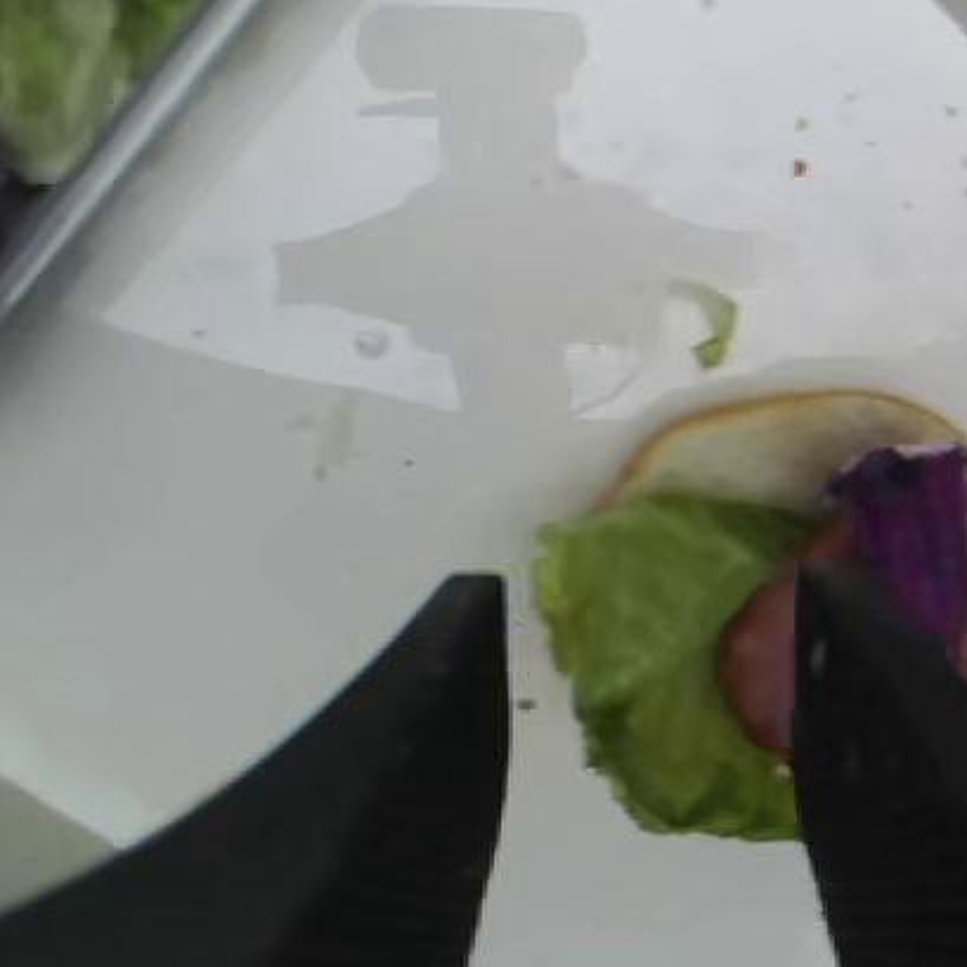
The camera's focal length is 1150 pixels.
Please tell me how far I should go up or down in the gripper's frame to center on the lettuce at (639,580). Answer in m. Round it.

Down 0.03 metres.

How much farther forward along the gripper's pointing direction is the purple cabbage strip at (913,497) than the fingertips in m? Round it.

0.07 metres.

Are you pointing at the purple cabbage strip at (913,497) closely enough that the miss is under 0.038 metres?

No.

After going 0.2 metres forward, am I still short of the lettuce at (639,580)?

No.

